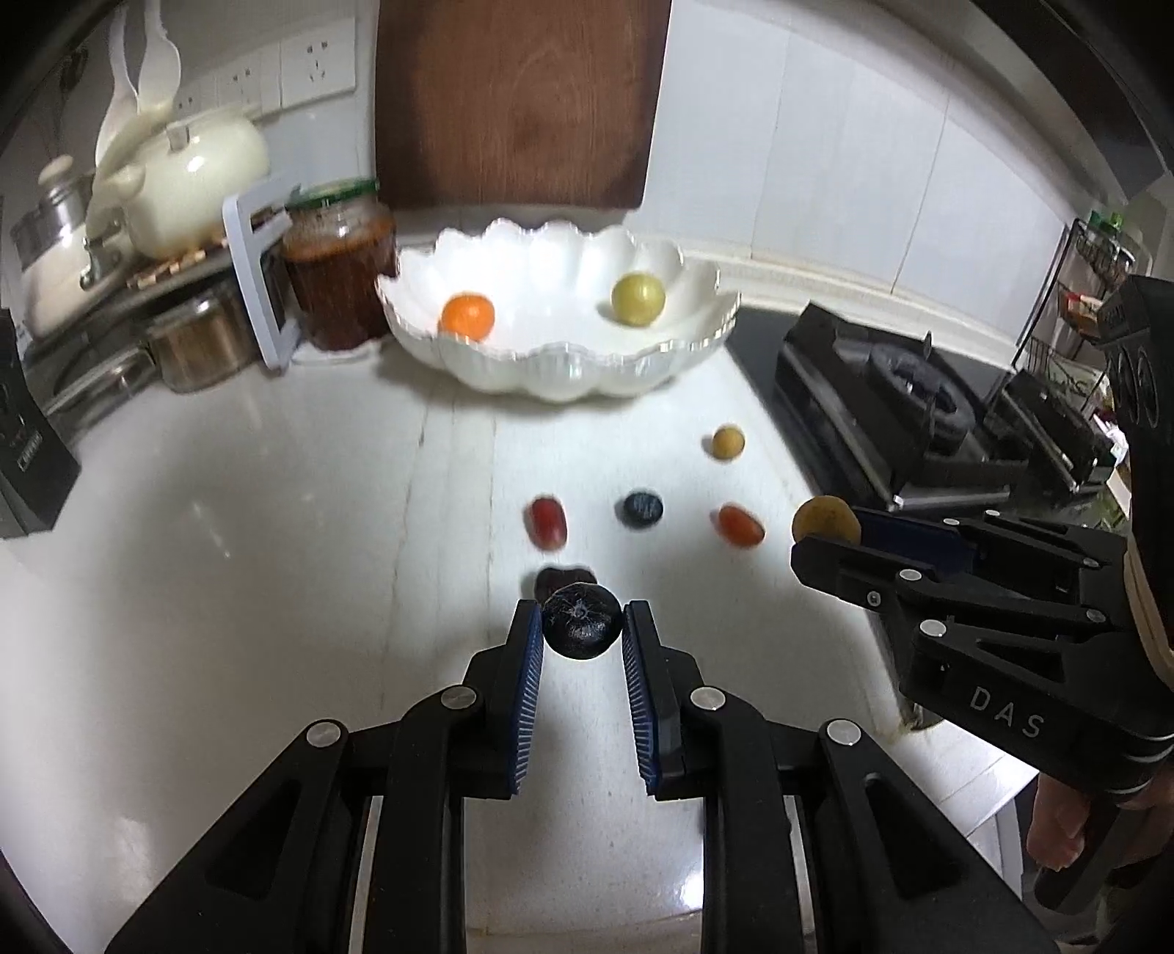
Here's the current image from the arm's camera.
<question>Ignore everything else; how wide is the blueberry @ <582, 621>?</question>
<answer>22 millimeters</answer>
